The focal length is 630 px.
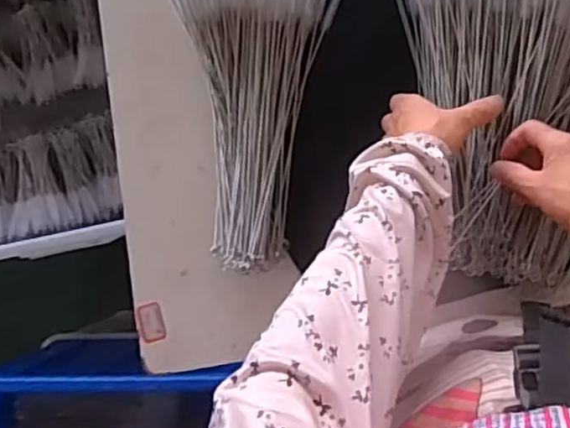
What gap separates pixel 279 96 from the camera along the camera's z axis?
620mm

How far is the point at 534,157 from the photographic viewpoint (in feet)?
1.693

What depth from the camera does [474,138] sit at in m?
0.559

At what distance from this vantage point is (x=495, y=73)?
1.780 feet

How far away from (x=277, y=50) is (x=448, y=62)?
16.9cm

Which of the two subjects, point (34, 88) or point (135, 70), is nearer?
point (135, 70)

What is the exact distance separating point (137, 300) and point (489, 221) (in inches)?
14.17

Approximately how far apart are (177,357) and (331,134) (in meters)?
0.356

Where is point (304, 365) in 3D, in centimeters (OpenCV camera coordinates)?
(1.3, 7.8, 35.1)

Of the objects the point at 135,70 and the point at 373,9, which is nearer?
the point at 135,70

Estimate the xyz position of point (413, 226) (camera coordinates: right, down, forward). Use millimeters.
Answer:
(90, 8, 435)

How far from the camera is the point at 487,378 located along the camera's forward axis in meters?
0.435

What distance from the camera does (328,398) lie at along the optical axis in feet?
1.136

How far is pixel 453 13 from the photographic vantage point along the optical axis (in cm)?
54.9

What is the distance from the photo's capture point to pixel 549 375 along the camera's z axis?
1.248 feet

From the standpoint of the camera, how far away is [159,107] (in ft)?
2.190

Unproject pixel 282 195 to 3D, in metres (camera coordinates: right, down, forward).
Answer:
(0.000, -0.020, 0.637)

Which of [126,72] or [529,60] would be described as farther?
[126,72]

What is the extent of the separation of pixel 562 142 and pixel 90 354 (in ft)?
3.015

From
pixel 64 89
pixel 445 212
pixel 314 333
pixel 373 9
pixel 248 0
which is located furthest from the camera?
pixel 64 89

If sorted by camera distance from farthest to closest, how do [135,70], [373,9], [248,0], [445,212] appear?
[373,9] > [135,70] > [248,0] > [445,212]

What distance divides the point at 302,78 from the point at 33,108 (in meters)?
0.599

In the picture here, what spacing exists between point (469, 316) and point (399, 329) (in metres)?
0.219
